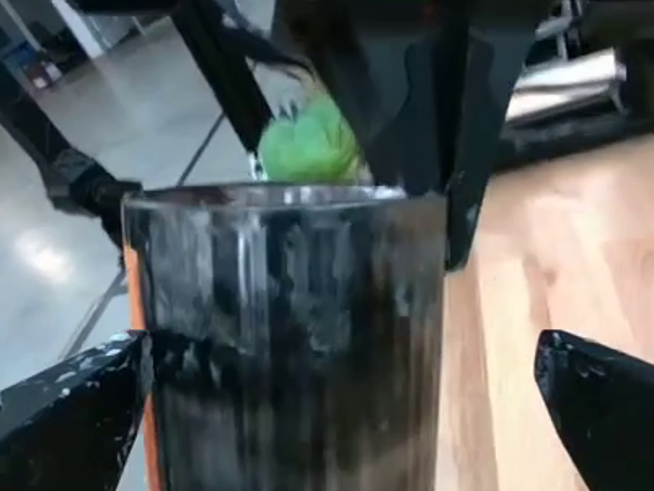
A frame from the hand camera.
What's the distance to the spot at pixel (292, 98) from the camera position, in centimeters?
Around 44.6 centimeters.

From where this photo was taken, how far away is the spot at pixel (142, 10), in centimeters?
Around 15.1 centimeters.

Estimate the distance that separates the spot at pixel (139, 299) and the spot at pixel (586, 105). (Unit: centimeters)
Around 53.4 centimeters.

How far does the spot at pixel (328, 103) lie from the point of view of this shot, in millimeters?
Around 426 millimeters.

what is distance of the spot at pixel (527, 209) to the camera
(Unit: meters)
Around 0.483 meters.

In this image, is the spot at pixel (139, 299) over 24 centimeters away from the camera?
No.

